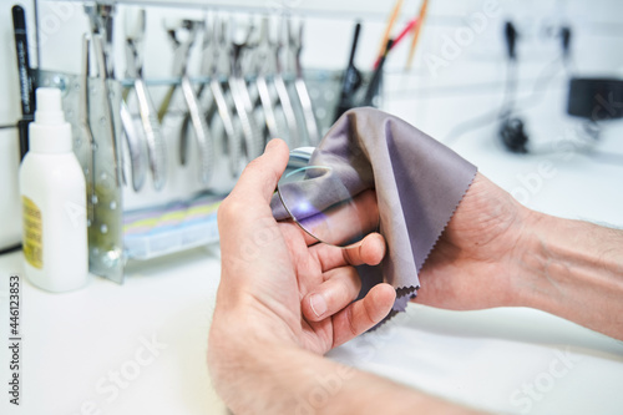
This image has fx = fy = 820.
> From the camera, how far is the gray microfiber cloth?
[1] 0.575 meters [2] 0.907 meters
1
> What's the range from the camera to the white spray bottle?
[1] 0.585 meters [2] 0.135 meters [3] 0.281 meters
1
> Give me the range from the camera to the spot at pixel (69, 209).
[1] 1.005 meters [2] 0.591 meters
2
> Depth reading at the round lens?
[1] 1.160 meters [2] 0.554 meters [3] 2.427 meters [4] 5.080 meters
2
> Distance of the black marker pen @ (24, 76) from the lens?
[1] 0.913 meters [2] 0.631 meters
2
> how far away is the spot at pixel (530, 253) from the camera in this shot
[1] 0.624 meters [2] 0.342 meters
1
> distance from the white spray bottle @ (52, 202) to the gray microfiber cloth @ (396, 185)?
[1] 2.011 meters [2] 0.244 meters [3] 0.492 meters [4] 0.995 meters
2
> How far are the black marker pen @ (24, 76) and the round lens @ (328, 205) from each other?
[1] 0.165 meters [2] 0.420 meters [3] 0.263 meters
3
